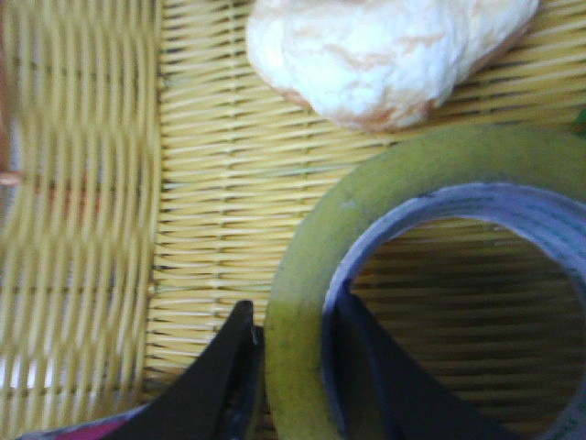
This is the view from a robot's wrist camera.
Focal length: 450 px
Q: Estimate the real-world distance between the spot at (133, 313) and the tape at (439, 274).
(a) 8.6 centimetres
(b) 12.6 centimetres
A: (b) 12.6 centimetres
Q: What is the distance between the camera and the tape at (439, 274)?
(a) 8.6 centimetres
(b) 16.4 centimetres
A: (b) 16.4 centimetres
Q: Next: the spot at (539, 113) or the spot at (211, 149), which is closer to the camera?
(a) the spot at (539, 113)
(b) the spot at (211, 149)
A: (a) the spot at (539, 113)
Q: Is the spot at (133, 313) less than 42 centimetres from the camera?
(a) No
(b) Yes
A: (b) Yes
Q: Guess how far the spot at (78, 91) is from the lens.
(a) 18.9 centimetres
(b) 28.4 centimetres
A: (a) 18.9 centimetres
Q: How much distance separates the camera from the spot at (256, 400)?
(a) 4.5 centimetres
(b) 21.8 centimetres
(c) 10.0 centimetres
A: (c) 10.0 centimetres
